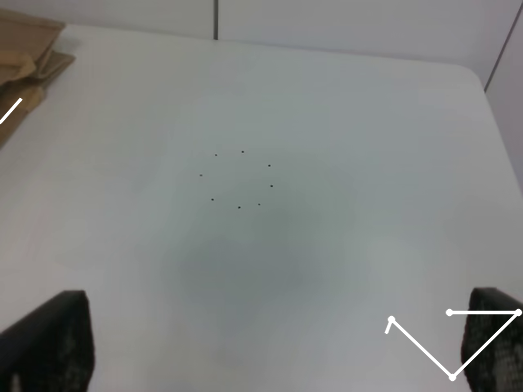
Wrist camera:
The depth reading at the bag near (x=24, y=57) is 58.7 cm.
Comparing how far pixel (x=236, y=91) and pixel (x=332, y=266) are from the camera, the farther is pixel (x=236, y=91).
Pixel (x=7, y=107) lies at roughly 57.4 cm from the camera.
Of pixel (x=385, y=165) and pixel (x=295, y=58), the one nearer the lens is pixel (x=385, y=165).
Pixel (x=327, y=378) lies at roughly 38.9 cm from the camera.
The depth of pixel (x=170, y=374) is 38.3 cm.
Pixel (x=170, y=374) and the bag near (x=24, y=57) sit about 41.7 cm from each other.
